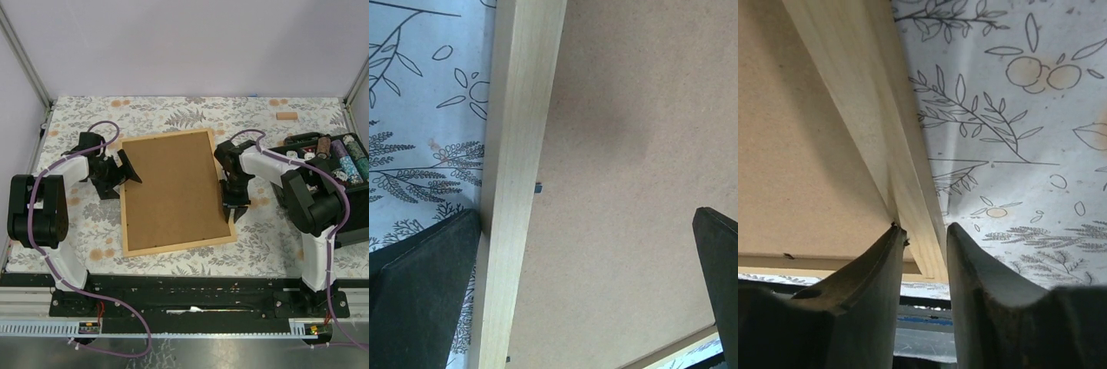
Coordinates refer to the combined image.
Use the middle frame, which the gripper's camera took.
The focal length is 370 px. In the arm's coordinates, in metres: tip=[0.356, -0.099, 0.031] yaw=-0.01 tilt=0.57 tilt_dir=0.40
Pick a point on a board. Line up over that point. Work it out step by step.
Board: pixel (709, 108)
Where the gripper would land: (568, 187)
Offset right in the picture ≈ 0.077 m
Offset up in the picture ≈ 0.018 m
Picture right, in the arm's axes = (cos(yaw), sin(yaw)) = (cos(-0.01), sin(-0.01)) = (1.000, -0.010)
Picture up, in the arm's axes = (-sin(yaw), cos(yaw)) = (0.010, 1.000)
Move = offset right × picture right + offset up × picture up = 0.077 × (1.000, -0.010) + 0.018 × (0.010, 1.000) = (0.077, 0.017) m
Target = tip + move = (0.356, -0.099) + (0.077, 0.017) = (0.433, -0.082) m
Length of the move = √(0.077² + 0.017²) = 0.079 m
Already lined up (within 0.02 m)? 0.079 ≥ 0.02, so no
